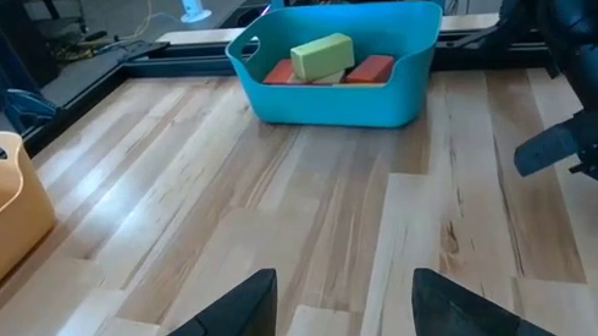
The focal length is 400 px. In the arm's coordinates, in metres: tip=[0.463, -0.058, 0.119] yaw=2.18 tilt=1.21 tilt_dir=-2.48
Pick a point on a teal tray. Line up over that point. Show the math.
Teal tray: pixel (392, 28)
Going straight down, the gripper lands: below the image
Gap right in the image ≈ 0.072 m
Gap up in the image ≈ 0.392 m
Image right, in the arm's axes = (cos(yaw), sin(yaw)) = (cos(2.18), sin(2.18)) = (-0.572, 0.820)
Image up, in the arm's axes = (-sin(yaw), cos(yaw)) = (-0.820, -0.572)
Move = gap right × image right + gap up × image up = 0.072 × (-0.572, 0.820) + 0.392 × (-0.820, -0.572) = (-0.363, -0.165) m
Goal = tip + move = (0.463, -0.058) + (-0.363, -0.165) = (0.100, -0.223) m
Distance to move = √((-0.363)² + (-0.165)²) = 0.399 m
Lined up before the move (within 0.02 m)? 0.399 ≥ 0.02, so no
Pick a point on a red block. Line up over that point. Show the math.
Red block: pixel (374, 70)
Going straight down, the gripper lands: below the image
Gap right in the image ≈ 0.046 m
Gap up in the image ≈ 0.347 m
Image right, in the arm's axes = (cos(yaw), sin(yaw)) = (cos(2.18), sin(2.18)) = (-0.572, 0.820)
Image up, in the arm's axes = (-sin(yaw), cos(yaw)) = (-0.820, -0.572)
Move = gap right × image right + gap up × image up = 0.046 × (-0.572, 0.820) + 0.347 × (-0.820, -0.572) = (-0.311, -0.161) m
Goal = tip + move = (0.463, -0.058) + (-0.311, -0.161) = (0.152, -0.219) m
Distance to move = √((-0.311)² + (-0.161)²) = 0.350 m
Lined up before the move (within 0.02 m)? 0.350 ≥ 0.02, so no
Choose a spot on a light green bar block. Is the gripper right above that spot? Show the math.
Light green bar block: pixel (322, 58)
Going straight down, the gripper lands: below the image
Gap right in the image ≈ -0.006 m
Gap up in the image ≈ 0.349 m
Image right, in the arm's axes = (cos(yaw), sin(yaw)) = (cos(2.18), sin(2.18)) = (-0.572, 0.820)
Image up, in the arm's axes = (-sin(yaw), cos(yaw)) = (-0.820, -0.572)
Move = gap right × image right + gap up × image up = -0.006 × (-0.572, 0.820) + 0.349 × (-0.820, -0.572) = (-0.283, -0.205) m
Goal = tip + move = (0.463, -0.058) + (-0.283, -0.205) = (0.180, -0.263) m
Distance to move = √((-0.283)² + (-0.205)²) = 0.349 m
Lined up (within 0.02 m)? 0.349 ≥ 0.02, so no
